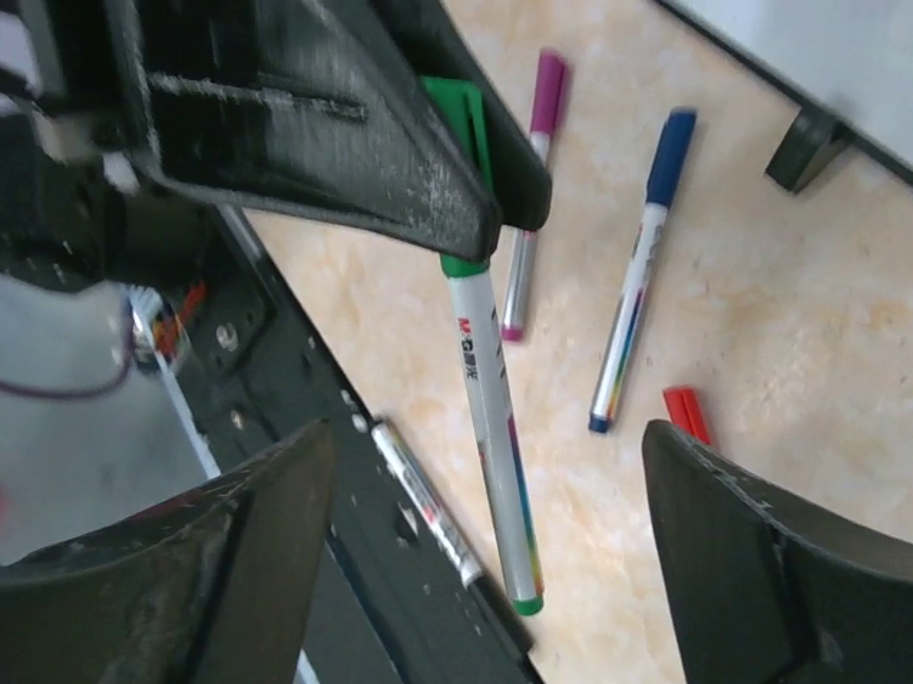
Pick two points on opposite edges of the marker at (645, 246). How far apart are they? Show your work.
Actual size ≈ 14.1 cm
Endpoints: (595, 432), (683, 108)
Apparent size = sqrt((683 - 595)^2 + (432 - 108)^2) = 336 px
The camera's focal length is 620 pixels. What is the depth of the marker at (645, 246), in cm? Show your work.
Depth = focal length * actual size / apparent size = 620 * 14.1 / 336 = 26.0 cm
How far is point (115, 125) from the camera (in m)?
0.135
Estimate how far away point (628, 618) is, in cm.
26.0
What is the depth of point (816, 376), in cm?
23.2
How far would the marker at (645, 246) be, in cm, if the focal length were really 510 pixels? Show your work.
Depth = focal length * actual size / apparent size = 510 * 14.1 / 336 = 21.4 cm
